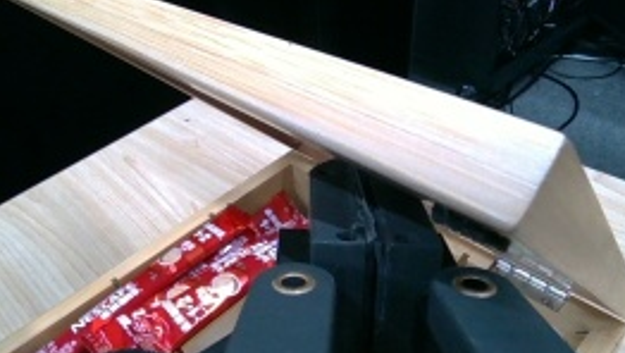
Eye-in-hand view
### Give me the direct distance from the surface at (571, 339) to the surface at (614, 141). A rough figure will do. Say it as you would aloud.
one thousand four hundred thirty-eight millimetres

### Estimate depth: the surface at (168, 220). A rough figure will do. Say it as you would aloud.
four hundred forty-one millimetres

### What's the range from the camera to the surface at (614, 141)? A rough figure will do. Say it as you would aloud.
one thousand four hundred sixty-eight millimetres

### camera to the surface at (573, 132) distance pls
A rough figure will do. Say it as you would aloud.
one thousand five hundred twenty-four millimetres

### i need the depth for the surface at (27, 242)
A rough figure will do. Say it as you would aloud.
four hundred forty-four millimetres

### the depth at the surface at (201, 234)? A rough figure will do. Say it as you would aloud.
three hundred eight millimetres

